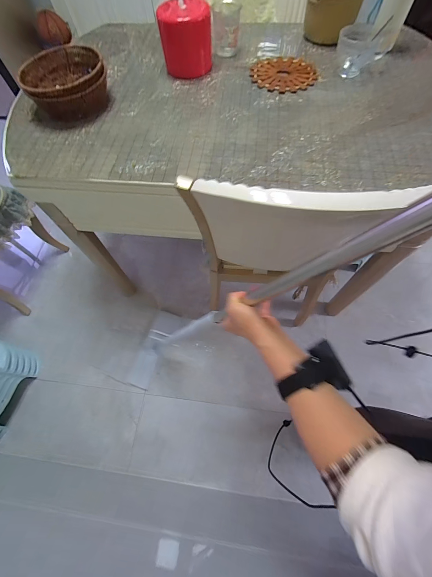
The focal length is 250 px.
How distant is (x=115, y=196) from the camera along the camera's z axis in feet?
2.077

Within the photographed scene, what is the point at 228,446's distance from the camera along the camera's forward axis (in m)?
1.005

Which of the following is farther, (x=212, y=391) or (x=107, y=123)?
(x=212, y=391)

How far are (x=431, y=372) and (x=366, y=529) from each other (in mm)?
1238

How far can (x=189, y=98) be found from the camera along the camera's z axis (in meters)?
0.715

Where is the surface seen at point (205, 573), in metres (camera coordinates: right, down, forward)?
(-0.019, 0.509, 0.445)

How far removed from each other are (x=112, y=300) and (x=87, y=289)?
0.334 m

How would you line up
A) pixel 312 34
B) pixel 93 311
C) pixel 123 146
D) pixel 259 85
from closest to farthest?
pixel 123 146 < pixel 259 85 < pixel 312 34 < pixel 93 311

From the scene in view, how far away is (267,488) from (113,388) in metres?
0.740

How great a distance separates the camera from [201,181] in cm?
39.2

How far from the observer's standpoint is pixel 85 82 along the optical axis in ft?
2.064

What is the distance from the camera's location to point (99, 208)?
0.689 meters

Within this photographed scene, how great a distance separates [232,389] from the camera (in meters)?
1.108

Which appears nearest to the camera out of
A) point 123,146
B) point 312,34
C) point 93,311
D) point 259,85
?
point 123,146

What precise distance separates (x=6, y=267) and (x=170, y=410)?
113.1 cm

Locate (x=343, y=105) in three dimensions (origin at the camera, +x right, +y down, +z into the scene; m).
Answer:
(0.343, -0.491, 0.669)

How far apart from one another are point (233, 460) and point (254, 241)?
866mm

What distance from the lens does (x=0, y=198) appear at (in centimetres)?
106.1

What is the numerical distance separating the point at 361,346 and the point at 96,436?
1.249 meters

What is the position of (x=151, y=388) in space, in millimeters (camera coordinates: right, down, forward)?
(-288, 451, 1120)

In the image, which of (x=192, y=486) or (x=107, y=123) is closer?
(x=107, y=123)

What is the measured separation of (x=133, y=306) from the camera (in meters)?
1.330

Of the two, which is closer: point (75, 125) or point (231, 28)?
point (75, 125)
